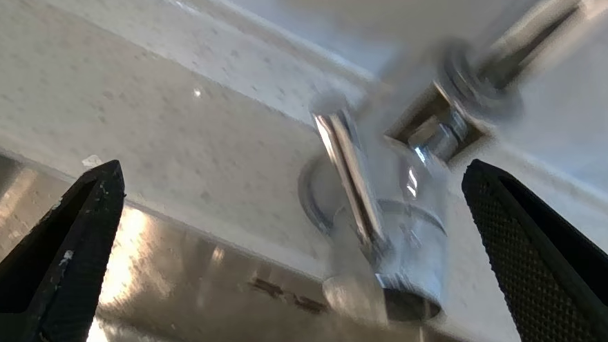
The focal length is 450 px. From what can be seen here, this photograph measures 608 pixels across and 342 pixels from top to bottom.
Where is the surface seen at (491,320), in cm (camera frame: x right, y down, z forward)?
(13.2, 10.7, 32.8)

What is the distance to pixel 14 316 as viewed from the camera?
67mm

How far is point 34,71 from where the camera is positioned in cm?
23.6

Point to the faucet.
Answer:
(403, 229)

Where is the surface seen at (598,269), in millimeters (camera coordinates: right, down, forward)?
(53, 18, 86)

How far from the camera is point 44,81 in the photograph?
236 mm

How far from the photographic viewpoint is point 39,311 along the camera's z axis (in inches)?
2.71

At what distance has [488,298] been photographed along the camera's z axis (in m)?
0.34

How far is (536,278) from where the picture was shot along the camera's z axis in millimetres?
89

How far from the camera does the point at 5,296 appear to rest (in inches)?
2.83

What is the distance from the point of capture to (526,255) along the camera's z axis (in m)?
0.09
